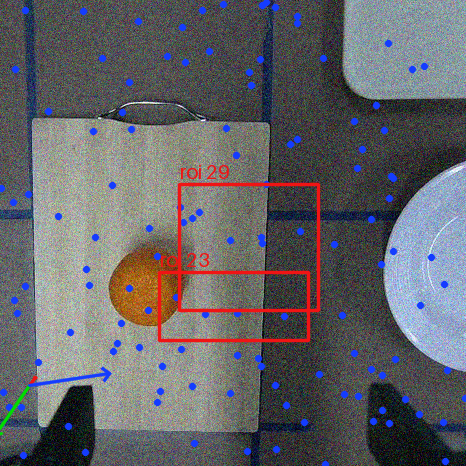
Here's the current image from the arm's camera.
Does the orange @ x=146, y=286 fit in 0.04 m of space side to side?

No

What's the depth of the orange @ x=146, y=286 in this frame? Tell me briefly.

Roughly 0.407 m from the viewpoint.

